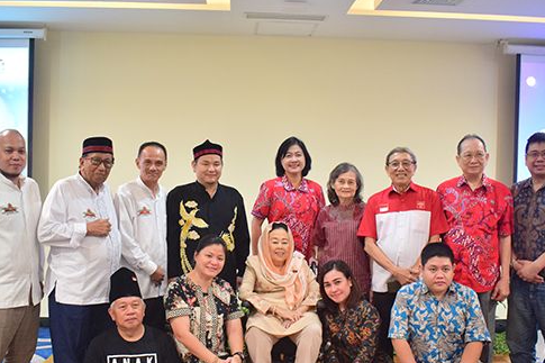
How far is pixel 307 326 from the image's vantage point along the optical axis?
303 centimetres

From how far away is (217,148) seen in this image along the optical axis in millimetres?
3374

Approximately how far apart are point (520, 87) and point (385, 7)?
1867mm

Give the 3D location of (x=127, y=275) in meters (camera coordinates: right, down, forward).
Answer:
(-0.73, 0.48, 2.81)

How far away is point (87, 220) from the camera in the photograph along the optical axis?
3.08 metres

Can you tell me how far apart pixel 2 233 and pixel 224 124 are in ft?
9.01

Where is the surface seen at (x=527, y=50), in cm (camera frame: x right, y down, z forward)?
(244, -126, 535)

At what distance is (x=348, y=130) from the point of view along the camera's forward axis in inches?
216

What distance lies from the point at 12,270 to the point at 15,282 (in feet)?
0.22

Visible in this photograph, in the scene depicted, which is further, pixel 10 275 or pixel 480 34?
pixel 480 34

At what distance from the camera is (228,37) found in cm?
538

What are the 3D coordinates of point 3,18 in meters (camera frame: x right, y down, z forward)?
(-2.36, -1.43, 4.96)

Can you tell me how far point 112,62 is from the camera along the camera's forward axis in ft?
17.4

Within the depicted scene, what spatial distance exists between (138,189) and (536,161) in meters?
2.40

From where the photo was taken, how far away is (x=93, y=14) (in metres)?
4.77

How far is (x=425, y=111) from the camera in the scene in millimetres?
5520

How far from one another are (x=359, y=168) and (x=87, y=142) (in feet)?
10.0

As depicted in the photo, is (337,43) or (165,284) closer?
(165,284)

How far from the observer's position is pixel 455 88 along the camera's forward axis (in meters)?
5.52

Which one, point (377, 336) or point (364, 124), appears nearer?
point (377, 336)

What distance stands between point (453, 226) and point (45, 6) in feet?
11.8
